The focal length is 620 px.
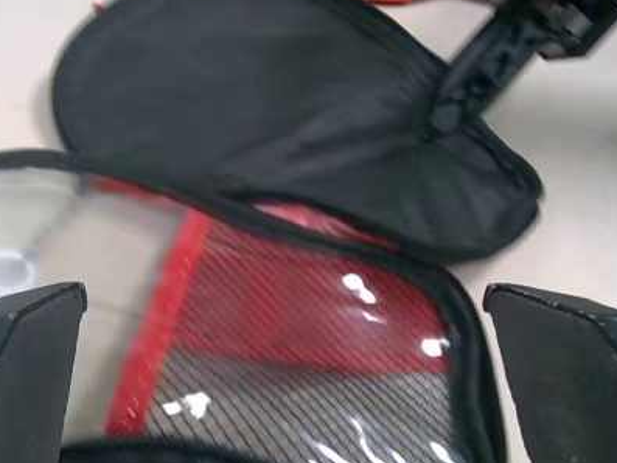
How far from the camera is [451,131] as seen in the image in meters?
0.327

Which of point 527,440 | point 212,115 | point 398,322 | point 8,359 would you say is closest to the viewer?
point 8,359

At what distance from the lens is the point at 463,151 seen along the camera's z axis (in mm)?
329

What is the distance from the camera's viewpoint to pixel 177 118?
0.330 metres

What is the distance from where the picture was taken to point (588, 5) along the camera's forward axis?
286 millimetres

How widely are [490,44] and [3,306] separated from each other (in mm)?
276

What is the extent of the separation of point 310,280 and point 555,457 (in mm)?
161

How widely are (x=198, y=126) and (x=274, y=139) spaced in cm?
4.2

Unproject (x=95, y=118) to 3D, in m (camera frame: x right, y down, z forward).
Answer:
(-0.114, -0.061, 0.323)

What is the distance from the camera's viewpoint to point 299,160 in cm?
31.0

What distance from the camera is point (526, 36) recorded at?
29.8cm

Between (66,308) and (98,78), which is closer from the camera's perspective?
(66,308)

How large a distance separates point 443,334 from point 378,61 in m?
0.208

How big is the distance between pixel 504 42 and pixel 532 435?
0.809 ft

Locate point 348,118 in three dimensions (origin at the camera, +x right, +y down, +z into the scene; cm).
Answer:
(2.2, -6.1, 33.7)

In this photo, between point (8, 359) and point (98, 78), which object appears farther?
point (98, 78)

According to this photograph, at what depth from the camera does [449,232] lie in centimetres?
28.6

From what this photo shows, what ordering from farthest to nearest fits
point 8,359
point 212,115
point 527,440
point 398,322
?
point 212,115 → point 398,322 → point 527,440 → point 8,359

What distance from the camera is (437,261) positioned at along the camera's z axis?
0.266 m

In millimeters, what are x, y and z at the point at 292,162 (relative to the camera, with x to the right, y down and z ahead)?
(-8, -35, 310)

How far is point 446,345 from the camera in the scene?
0.230m
